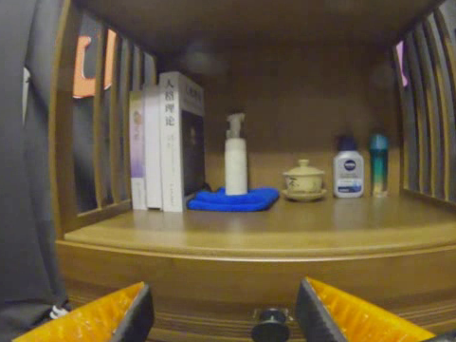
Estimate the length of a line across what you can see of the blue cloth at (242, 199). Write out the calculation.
Actual span ≈ 14.4 cm
Edges: (191, 199), (276, 199)
Span in the image = 276 − 191 = 85 px
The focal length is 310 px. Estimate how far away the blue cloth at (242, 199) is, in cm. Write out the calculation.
Distance from the camera = focal length × actual span / span in the image = 310 × 14.4 / 85 = 52.5 cm
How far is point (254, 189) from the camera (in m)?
0.60
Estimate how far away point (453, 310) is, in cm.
23.1
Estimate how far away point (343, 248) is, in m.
0.28
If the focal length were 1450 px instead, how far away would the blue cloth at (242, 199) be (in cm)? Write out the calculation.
Distance from the camera = focal length × actual span / span in the image = 1450 × 14.4 / 85 = 245.6 cm
